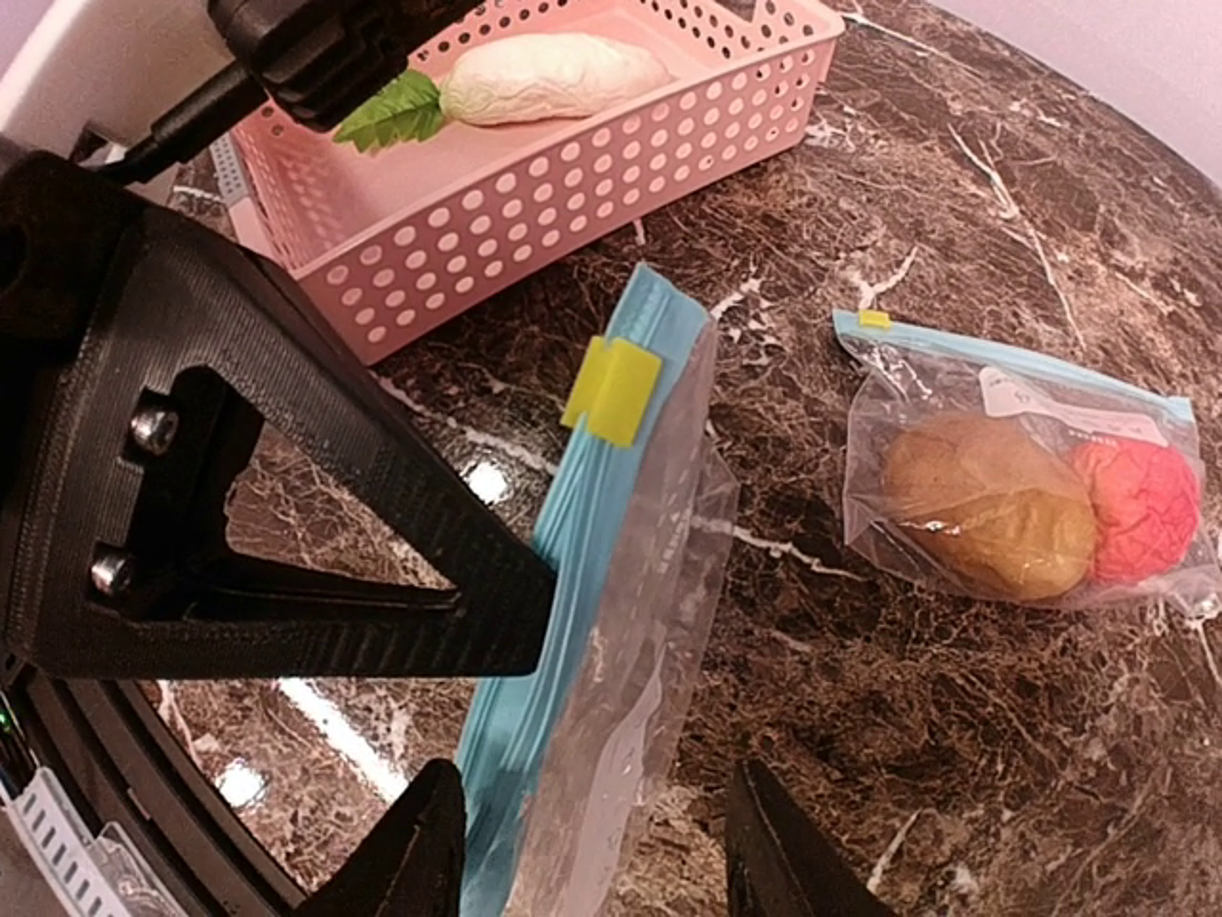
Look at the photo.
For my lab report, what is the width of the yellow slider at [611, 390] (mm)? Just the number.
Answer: 11
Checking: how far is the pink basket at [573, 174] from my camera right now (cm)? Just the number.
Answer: 26
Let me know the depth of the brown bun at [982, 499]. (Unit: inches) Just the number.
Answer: 8
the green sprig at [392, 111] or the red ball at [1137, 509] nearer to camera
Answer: red ball
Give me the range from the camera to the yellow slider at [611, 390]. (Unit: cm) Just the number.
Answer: 9
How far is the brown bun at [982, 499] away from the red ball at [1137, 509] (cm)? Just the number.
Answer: 7
